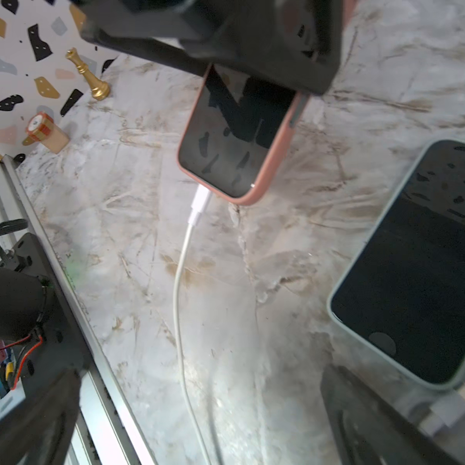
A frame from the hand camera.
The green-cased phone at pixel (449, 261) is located 16.7cm from the end effector's fingertips.
